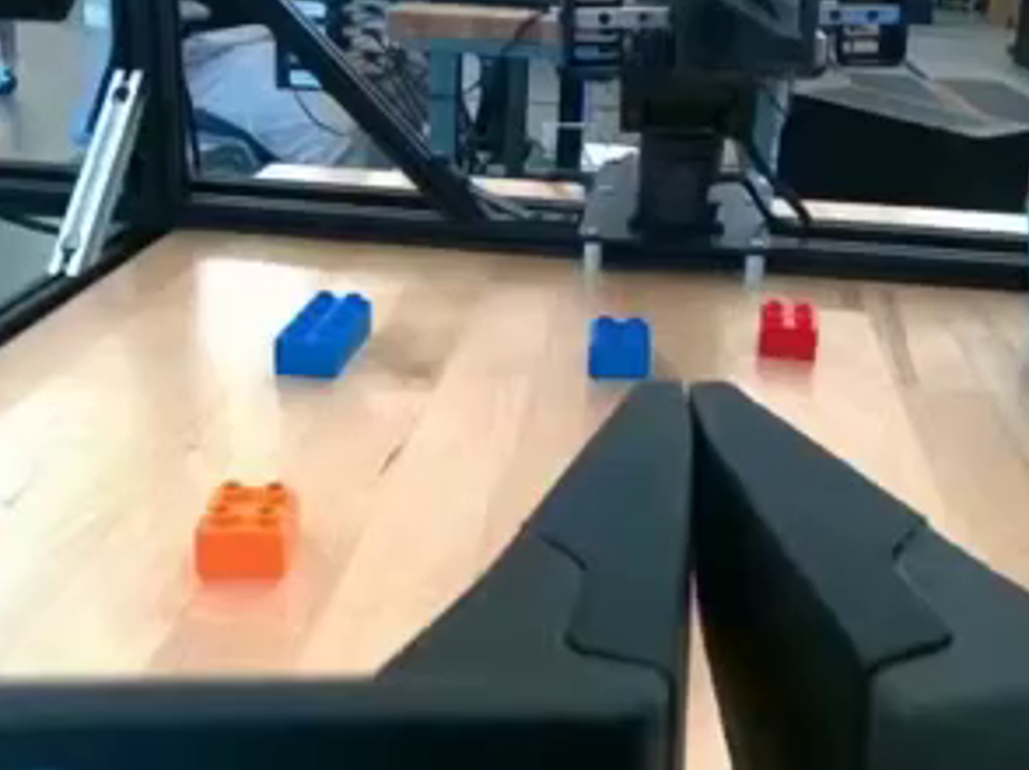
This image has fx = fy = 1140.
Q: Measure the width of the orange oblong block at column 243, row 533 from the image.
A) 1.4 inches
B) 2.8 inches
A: A)
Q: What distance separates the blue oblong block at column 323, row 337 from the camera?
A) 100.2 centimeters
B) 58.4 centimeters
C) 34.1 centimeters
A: B)
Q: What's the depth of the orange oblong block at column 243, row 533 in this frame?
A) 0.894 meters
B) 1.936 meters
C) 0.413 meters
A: C)
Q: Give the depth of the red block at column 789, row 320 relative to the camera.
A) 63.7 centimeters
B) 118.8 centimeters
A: A)
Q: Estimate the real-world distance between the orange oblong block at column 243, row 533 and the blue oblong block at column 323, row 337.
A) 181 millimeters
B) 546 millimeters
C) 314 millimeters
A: A)
